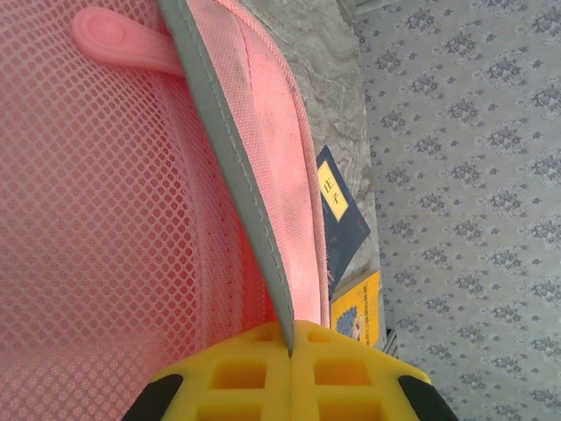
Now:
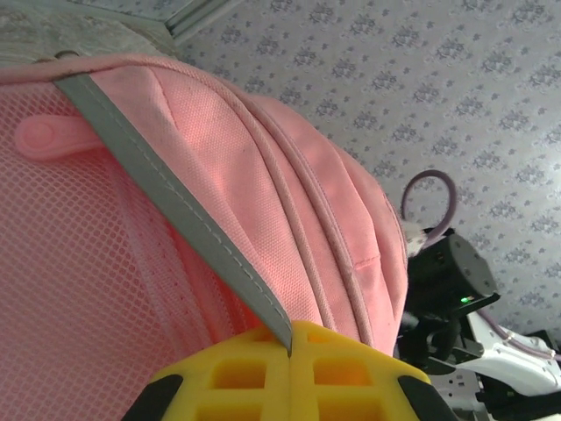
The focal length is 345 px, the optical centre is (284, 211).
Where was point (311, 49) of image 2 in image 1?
[517, 63]
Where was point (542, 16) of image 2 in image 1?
out of view
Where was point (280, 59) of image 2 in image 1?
[471, 64]
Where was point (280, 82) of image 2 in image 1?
[459, 91]
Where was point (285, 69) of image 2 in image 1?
[471, 78]
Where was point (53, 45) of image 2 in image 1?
out of view
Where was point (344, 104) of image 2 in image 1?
[530, 140]
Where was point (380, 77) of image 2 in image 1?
out of view
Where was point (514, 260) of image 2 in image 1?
out of view
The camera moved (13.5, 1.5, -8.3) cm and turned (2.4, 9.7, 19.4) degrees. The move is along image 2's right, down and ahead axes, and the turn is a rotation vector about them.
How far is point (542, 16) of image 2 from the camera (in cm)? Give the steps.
Match in image 1: out of view, so can't triangulate
Depth ~ 59.4 cm
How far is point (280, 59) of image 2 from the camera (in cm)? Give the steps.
Match in image 1: (471, 64)
Lens distortion: small
Corrected for the turn = (471, 64) rotated by (-2.4, -9.7, -19.4) degrees = (349, 49)
Shift in x = 349 - 280 = 69 px
Pixels from centre = 349 - 284 = 65 px
Depth = (focal length * move right - pixels from centre * move ahead) / shift = (345 * 13.5 - 65 * (-8.3)) / 69 = (4657.5 - (-539.5)) / 69 = 5197 / 69 = 75.3 cm
